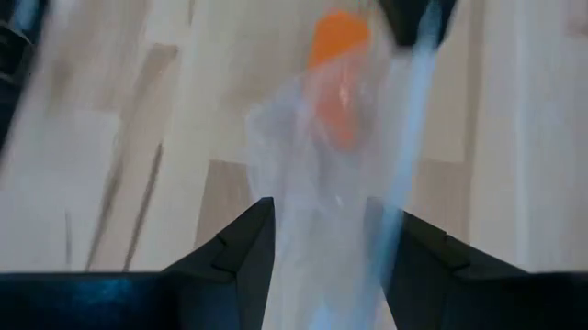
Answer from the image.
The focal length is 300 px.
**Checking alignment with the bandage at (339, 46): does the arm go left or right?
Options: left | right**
right

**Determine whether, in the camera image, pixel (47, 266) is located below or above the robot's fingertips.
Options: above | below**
below

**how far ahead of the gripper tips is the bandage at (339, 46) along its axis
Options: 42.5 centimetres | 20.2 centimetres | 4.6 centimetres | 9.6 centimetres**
20.2 centimetres

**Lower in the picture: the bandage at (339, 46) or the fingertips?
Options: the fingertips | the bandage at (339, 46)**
the fingertips

